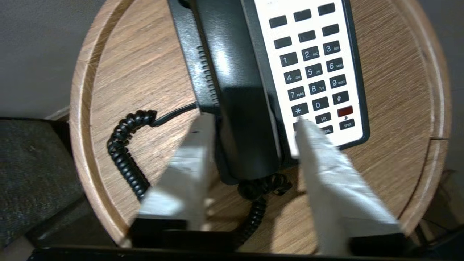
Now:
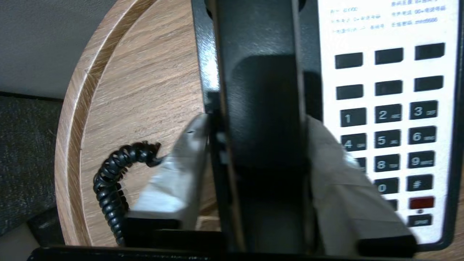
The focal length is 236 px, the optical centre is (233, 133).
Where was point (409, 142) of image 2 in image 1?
[328, 70]
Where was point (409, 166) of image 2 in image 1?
[331, 87]
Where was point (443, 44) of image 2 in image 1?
[333, 3]
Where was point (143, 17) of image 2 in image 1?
[125, 15]
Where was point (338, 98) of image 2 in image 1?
[276, 47]
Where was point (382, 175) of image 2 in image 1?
[316, 96]
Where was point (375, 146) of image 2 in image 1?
[307, 77]
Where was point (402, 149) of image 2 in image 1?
[324, 76]
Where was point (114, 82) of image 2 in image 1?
[110, 68]
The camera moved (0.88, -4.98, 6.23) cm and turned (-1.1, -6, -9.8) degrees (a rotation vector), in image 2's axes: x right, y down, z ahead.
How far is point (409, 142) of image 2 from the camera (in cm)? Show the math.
In image 1: (328, 70)
Lens distortion: small
With the camera's turn undone = (328, 70) rotated by (1.1, 6, 9.8) degrees = (369, 82)
Parallax in y = 82 - 142 = -60 px
Pixels from centre = 82 - 133 = -51 px
Depth = (focal length * move down - pixels from centre * move ahead) / parallax = (236 * (-4.98) - (-51) * 6.23) / (-60) = (-1175.28 - (-317.73)) / (-60) = -857.55 / (-60) = 14.3 cm
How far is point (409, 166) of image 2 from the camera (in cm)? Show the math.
In image 1: (331, 87)
Lens distortion: small
With the camera's turn undone = (331, 87) rotated by (1.1, 6, 9.8) degrees = (369, 100)
Parallax in y = 100 - 166 = -66 px
Pixels from centre = 100 - 133 = -33 px
Depth = (focal length * move down - pixels from centre * move ahead) / parallax = (236 * (-4.98) - (-33) * 6.23) / (-66) = (-1175.28 - (-205.59)) / (-66) = -969.69 / (-66) = 14.7 cm
